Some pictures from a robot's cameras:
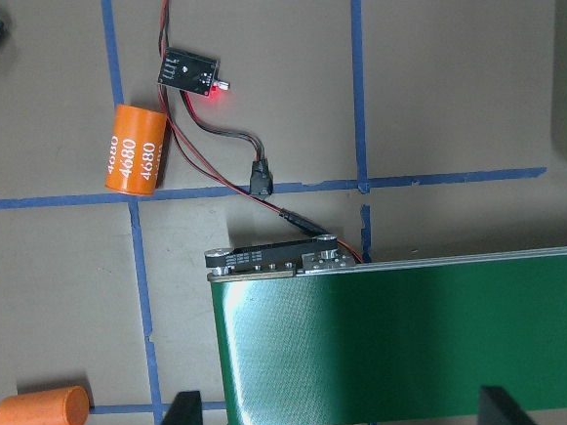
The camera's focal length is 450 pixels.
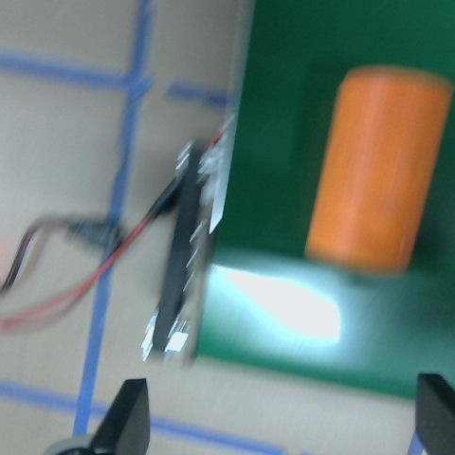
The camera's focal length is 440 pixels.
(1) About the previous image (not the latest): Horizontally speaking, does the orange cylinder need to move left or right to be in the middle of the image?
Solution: Right.
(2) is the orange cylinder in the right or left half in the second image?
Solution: Right.
